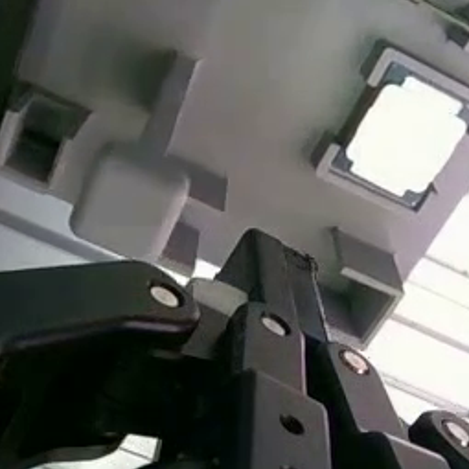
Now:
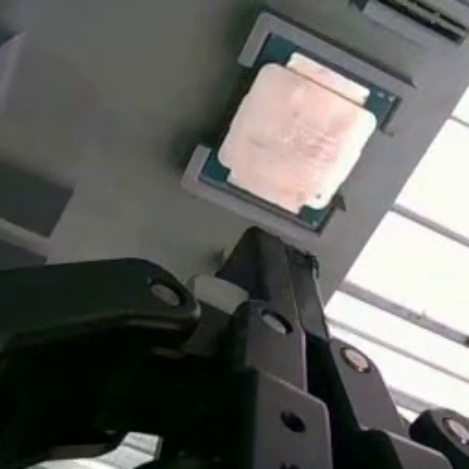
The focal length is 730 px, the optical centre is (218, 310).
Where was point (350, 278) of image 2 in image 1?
[432, 249]
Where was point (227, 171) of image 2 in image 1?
[351, 164]
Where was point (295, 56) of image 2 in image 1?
[409, 78]
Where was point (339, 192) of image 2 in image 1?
[434, 180]
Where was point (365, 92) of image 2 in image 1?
[458, 106]
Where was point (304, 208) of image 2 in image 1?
[407, 192]
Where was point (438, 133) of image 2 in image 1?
out of view
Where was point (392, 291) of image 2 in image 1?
[465, 258]
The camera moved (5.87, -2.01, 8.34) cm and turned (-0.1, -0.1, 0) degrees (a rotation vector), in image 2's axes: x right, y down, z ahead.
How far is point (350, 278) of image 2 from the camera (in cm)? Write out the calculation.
Same point in image 1: (432, 249)
Lens distortion: small
Corrected for the turn = (432, 249) rotated by (0.1, 0.1, 0) degrees = (433, 248)
Disparity in x = 433 - 350 = 83 px
Pixels from centre = 433 - 218 = 215 px
Depth = (focal length × move right - pixels from centre × move ahead) / disparity = (730 × 5.87 - 215 × 8.34) / 83 = (4285.1 - 1793.1) / 83 = 2492 / 83 = 30.0 cm
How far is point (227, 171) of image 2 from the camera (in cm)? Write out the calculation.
Same point in image 1: (351, 164)
Lens distortion: small
Corrected for the turn = (351, 164) rotated by (0.1, 0.1, 0) degrees = (352, 163)
Disparity in x = 352 - 227 = 125 px
Pixels from centre = 352 - 218 = 134 px
Depth = (focal length × move right - pixels from centre × move ahead) / disparity = (730 × 5.87 - 134 × 8.34) / 125 = (4285.1 - 1117.56) / 125 = 3167.54 / 125 = 25.3 cm
